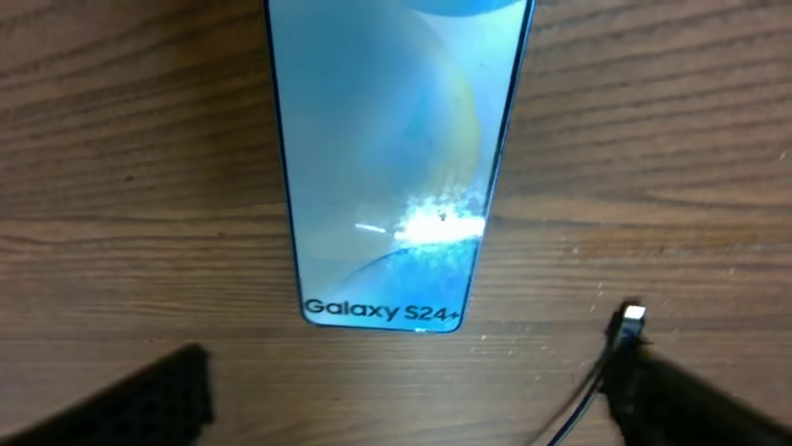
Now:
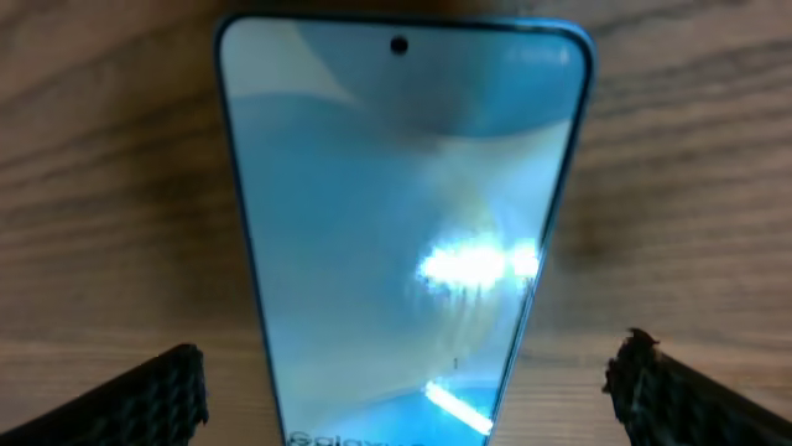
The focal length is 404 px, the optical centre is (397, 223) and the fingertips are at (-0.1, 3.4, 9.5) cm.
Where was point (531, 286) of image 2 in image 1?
[500, 147]
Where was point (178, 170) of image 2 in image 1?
[217, 54]
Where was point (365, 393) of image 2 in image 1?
[367, 254]
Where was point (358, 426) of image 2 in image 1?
[361, 291]
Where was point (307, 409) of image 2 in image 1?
[320, 271]
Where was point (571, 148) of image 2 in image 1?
[525, 25]
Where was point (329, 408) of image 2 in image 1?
[338, 272]
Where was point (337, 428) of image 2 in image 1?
[344, 293]
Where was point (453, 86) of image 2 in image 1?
out of view
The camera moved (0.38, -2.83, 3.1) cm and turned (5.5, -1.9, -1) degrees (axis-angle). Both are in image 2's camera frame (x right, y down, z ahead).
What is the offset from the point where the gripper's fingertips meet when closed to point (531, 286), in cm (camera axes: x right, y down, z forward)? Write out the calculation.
Match in image 1: (500, 147)
Lens distortion: small
Without the rotation = (500, 147) rotated by (-5.5, 1.9, 1) degrees = (514, 188)
Shift in y = 188 - 286 = -98 px
Pixels from centre = 188 - 223 = -35 px
Depth = (focal length × move down - pixels from centre × move ahead) / shift = (404 × (-2.83) - (-35) × 3.1) / (-98) = (-1143.32 - (-108.5)) / (-98) = -1034.82 / (-98) = 10.6 cm
Right of the camera = (x - centre x) × depth / focal length = (531 - 397) × 10.6 / 404 = 3.5 cm
Down from the camera = (y - centre y) × depth / focal length = (286 - 223) × 10.6 / 404 = 1.7 cm
From the fingertips = (right, down, depth) - fingertips = (3.5, 1.7, 10.6) - (-0.1, 3.4, 9.5) = (3.6, -1.7, 1.1) cm
Is that point where the fingertips would close? no
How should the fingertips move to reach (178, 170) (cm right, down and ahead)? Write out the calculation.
Match in image 1: (217, 54)
Lens distortion: small
Without the rotation = (217, 54) rotated by (-5.5, 1.9, 1) degrees = (241, 97)
Shift in y = 97 - 170 = -73 px
Pixels from centre = 97 - 223 = -126 px
Depth = (focal length × move down - pixels from centre × move ahead) / shift = (404 × (-2.83) - (-126) × 3.1) / (-73) = (-1143.32 - (-390.6)) / (-73) = -752.72 / (-73) = 10.3 cm
Right of the camera = (x - centre x) × depth / focal length = (178 - 397) × 10.3 / 404 = -5.6 cm
Down from the camera = (y - centre y) × depth / focal length = (170 - 223) × 10.3 / 404 = -1.4 cm
From the fingertips = (right, down, depth) - fingertips = (-5.6, -1.4, 10.3) - (-0.1, 3.4, 9.5) = (-5.5, -4.8, 0.8) cm
Is that point where the fingertips would close? no
